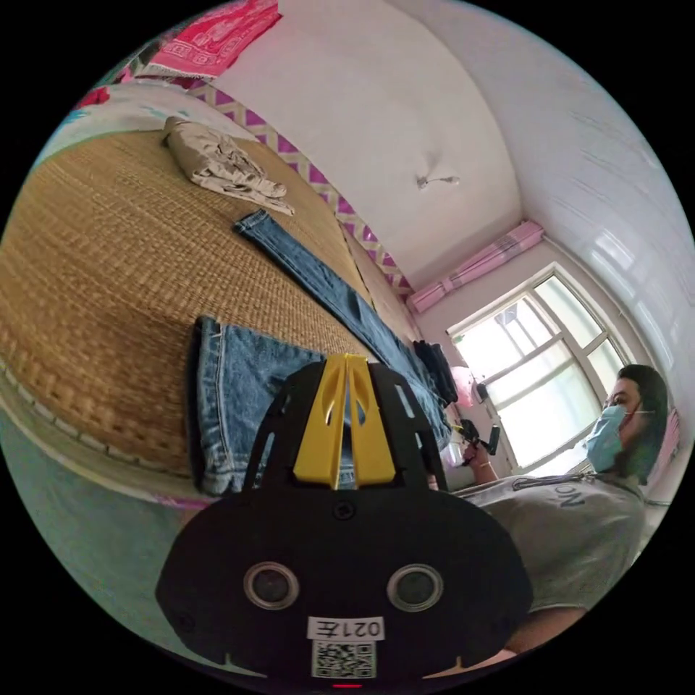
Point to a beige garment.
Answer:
(217, 163)

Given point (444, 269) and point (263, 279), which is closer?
point (263, 279)

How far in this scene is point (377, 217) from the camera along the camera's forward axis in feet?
9.160

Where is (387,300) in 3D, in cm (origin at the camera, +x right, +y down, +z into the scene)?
(38.5, -55.1, 203.2)

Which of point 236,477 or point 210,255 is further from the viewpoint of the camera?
point 210,255

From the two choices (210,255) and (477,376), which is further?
(477,376)

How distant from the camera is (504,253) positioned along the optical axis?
2890 mm

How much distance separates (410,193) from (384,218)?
0.581 meters

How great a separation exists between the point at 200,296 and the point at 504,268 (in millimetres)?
4522

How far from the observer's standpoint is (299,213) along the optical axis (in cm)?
100.3

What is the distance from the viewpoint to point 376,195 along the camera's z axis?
248.8 cm

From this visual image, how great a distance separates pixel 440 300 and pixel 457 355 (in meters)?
1.195

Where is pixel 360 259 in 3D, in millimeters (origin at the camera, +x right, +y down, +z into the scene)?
(114, -1015, 2045)

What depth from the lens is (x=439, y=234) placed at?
10.205 feet

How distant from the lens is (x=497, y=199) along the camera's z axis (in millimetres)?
2487

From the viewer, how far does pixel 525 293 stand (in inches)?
110.68

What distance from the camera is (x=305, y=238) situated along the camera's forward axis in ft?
2.684

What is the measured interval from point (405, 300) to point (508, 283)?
83.61 inches
